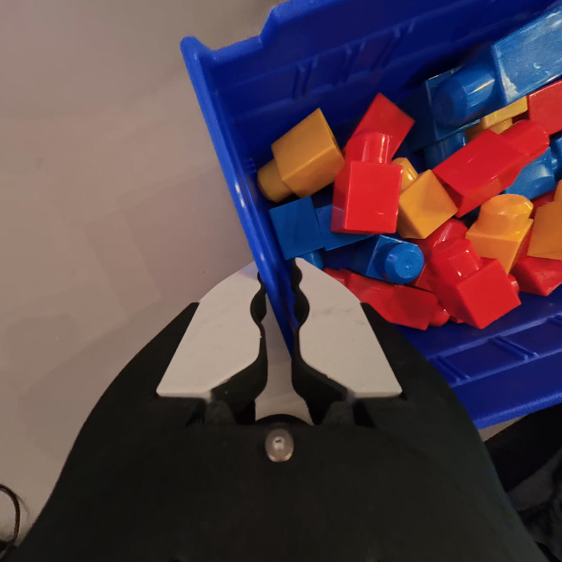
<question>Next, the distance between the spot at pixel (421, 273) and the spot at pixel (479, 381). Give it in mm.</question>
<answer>Approximately 76 mm.</answer>
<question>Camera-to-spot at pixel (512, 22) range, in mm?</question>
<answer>Approximately 123 mm.</answer>
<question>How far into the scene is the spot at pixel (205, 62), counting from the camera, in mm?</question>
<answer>Approximately 91 mm.</answer>
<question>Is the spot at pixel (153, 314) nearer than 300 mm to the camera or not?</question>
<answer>Yes.</answer>
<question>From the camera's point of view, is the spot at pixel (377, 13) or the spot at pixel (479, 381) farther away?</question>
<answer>The spot at pixel (479, 381).</answer>
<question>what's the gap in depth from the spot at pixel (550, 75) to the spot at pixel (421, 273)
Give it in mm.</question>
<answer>Approximately 59 mm.</answer>
